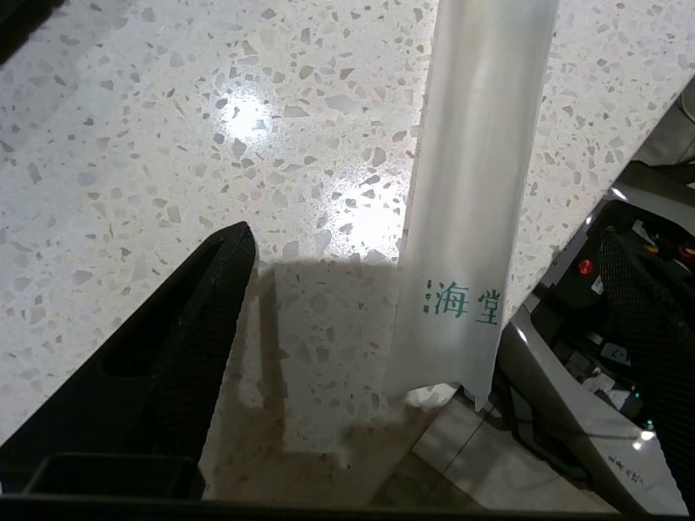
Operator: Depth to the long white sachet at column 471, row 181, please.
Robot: Approximately 4.8 inches.
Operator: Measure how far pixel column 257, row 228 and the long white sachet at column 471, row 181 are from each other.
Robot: 2.5 inches
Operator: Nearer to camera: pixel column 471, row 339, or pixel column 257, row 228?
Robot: Pixel column 471, row 339 is nearer the lens.
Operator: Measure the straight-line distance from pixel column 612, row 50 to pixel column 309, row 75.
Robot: Somewhere around 3.9 inches.
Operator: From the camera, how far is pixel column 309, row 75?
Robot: Depth: 5.7 inches.
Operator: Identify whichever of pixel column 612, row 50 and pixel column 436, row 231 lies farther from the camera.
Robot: Pixel column 612, row 50 is further away.
